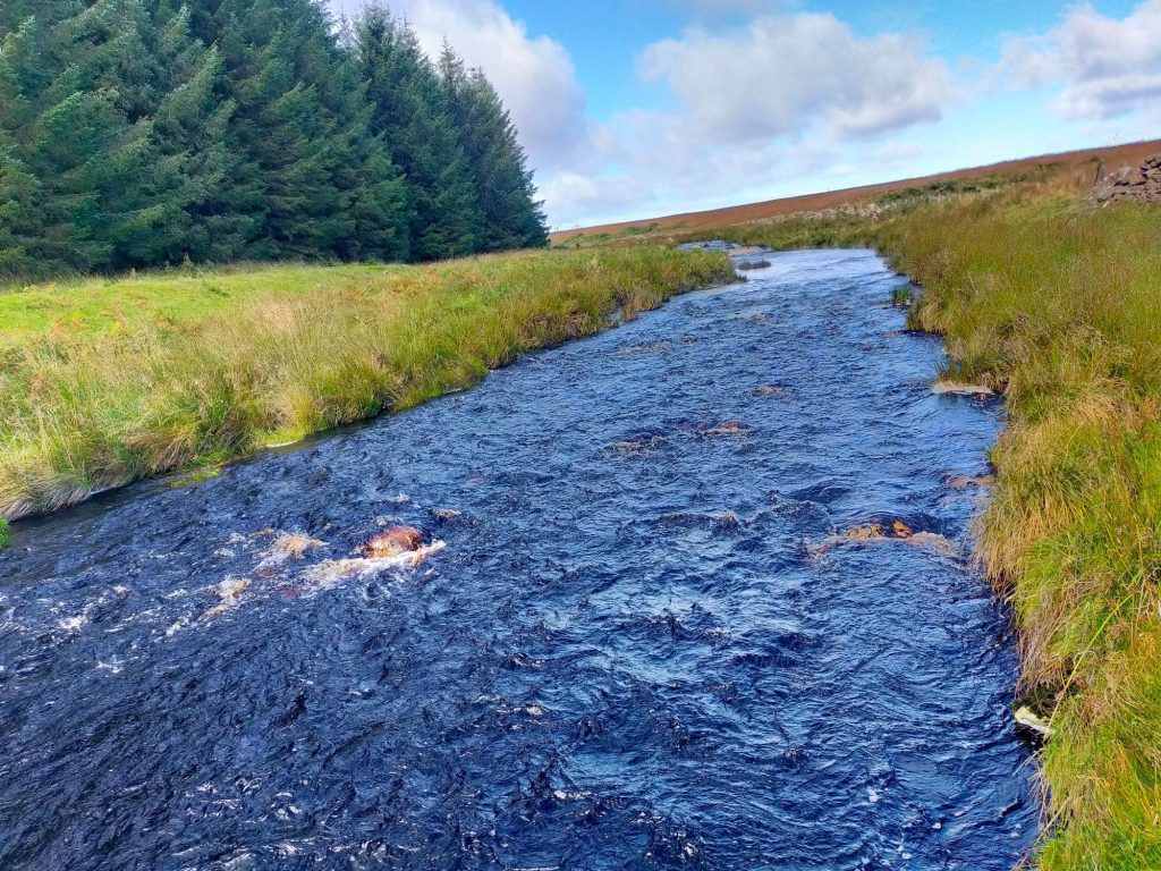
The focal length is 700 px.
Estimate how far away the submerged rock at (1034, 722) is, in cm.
386.3
